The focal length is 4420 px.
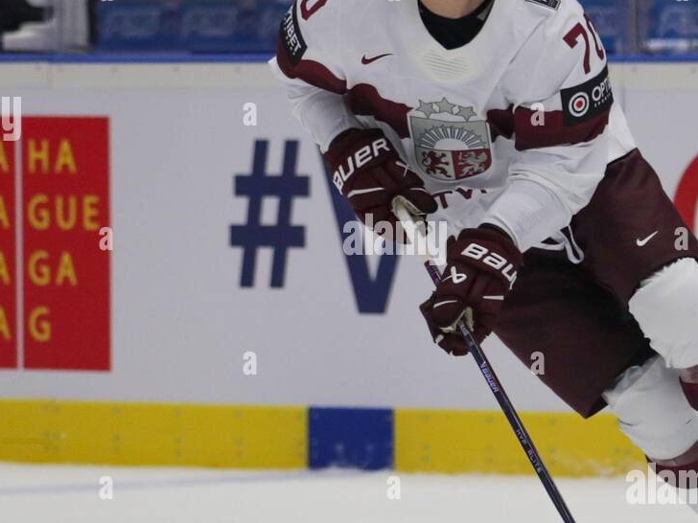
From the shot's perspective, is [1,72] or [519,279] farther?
[1,72]

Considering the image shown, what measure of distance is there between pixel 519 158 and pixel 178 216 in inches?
156

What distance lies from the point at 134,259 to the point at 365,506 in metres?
1.49

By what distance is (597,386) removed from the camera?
792 cm

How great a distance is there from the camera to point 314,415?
11.3 m

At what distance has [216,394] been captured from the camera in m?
11.5

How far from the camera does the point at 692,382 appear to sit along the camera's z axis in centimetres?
770

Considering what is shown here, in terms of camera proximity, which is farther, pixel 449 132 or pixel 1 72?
pixel 1 72

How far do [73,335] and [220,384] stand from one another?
0.44 m

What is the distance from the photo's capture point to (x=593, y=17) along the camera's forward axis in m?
11.4

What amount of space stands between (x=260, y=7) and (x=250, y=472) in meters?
1.79

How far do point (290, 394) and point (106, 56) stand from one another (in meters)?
1.07

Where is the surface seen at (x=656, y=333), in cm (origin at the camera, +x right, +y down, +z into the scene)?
(53, 13, 767)

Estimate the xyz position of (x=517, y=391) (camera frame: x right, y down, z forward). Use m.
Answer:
(0.42, 0.33, 11.14)

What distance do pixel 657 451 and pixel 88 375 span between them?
3838 mm

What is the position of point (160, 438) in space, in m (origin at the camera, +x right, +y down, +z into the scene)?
(-0.49, 0.46, 11.54)

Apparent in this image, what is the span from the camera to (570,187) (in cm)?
752

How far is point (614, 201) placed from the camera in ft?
25.5

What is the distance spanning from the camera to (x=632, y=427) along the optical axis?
26.2 ft

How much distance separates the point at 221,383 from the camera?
37.7 feet
